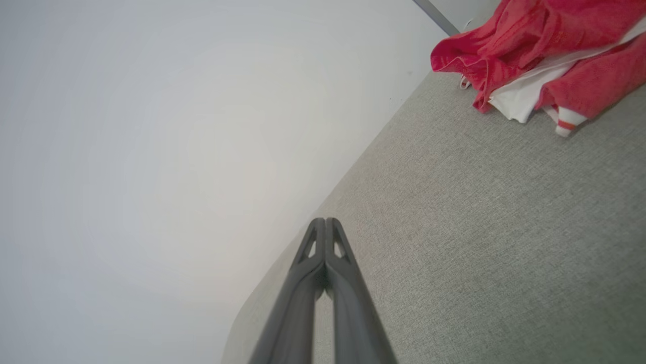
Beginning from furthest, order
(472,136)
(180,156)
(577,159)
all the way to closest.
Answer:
(180,156) > (472,136) > (577,159)

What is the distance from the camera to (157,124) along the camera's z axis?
539 millimetres

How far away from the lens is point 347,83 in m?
0.567

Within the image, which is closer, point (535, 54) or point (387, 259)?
point (535, 54)

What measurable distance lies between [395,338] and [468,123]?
204mm

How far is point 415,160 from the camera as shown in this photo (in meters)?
0.284

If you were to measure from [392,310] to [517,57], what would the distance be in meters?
0.219

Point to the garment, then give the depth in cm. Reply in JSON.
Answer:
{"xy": [545, 45], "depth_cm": 15.0}

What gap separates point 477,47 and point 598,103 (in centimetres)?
10.4

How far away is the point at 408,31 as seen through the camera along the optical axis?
520mm

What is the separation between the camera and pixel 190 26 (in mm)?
468

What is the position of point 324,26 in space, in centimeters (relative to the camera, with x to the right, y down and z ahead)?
(0.4, -31.7, 50.9)

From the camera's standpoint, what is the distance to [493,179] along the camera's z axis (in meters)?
0.187

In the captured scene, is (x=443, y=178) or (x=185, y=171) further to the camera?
(x=185, y=171)

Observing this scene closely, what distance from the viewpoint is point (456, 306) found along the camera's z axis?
16.8 centimetres

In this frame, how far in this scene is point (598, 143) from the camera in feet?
0.456

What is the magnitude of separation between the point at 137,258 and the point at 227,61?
23.09 inches

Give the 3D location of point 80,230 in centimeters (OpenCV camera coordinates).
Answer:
(-62.0, 12.9, 61.2)
